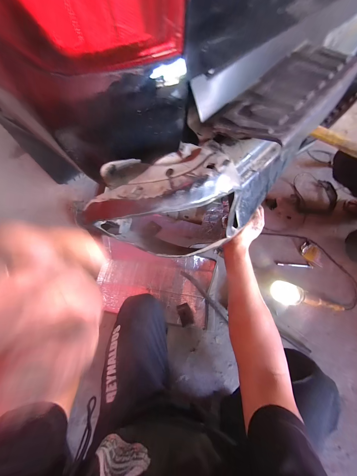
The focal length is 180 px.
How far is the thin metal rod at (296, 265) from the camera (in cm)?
90.5
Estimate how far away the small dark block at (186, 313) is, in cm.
80.5
